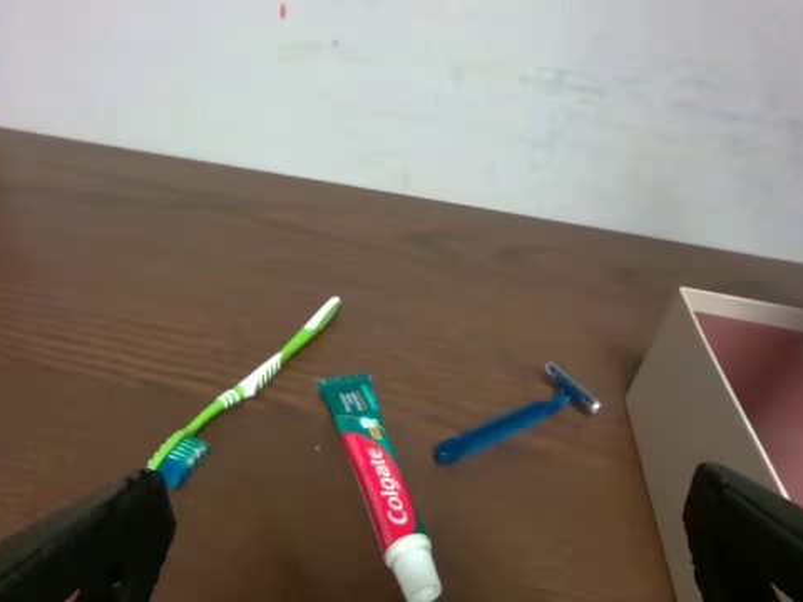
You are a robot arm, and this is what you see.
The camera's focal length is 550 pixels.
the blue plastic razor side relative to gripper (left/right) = right
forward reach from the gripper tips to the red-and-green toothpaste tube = 20 centimetres
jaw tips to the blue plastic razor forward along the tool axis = 18 centimetres
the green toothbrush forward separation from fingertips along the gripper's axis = 14 centimetres
